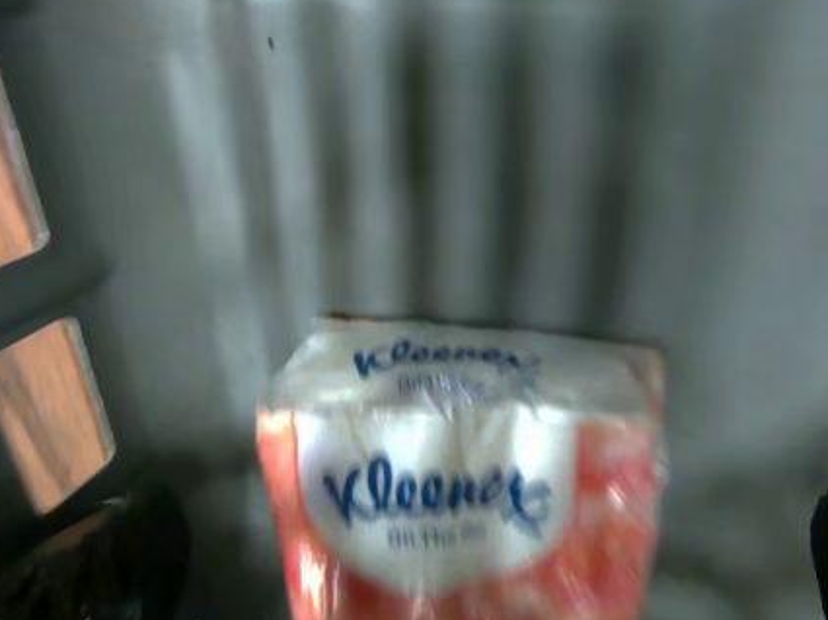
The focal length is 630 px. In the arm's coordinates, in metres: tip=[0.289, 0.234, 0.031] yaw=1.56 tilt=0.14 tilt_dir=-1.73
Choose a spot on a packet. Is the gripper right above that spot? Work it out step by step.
Packet: pixel (464, 449)
Where the gripper would land: (495, 519)
Error right in the image: about -0.003 m
Error up in the image: about 0.021 m
Image right, in the arm's axes = (cos(yaw), sin(yaw)) = (cos(1.56), sin(1.56)) = (0.011, 1.000)
Image up, in the arm's axes = (-sin(yaw), cos(yaw)) = (-1.000, 0.011)
Move = error right * image right + error up * image up = -0.003 * (0.011, 1.000) + 0.021 * (-1.000, 0.011) = (-0.021, -0.003) m
New position = tip + move = (0.289, 0.234) + (-0.021, -0.003) = (0.268, 0.231) m
Distance to move = sqrt((-0.021)^2 + (-0.003)^2) = 0.021 m
Lined up (within 0.02 m)? 0.021 >= 0.02, so no
